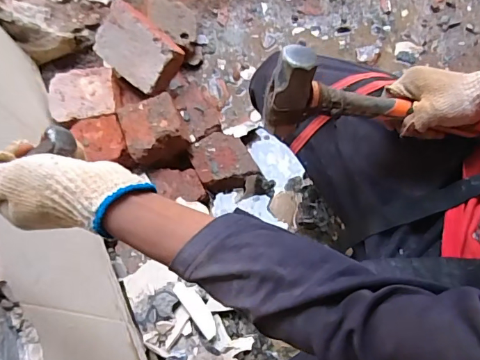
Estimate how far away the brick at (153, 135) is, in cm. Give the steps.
Opposite edges: (149, 97), (173, 166)
Real size ≈ 13.8 cm
Size in the image = √((173 - 149)² + (166 - 97)²) = 73 px
Focal length ≈ 430 px
Depth = focal length · real size / size in the image = 430 · 13.8 / 73 = 81.3 cm
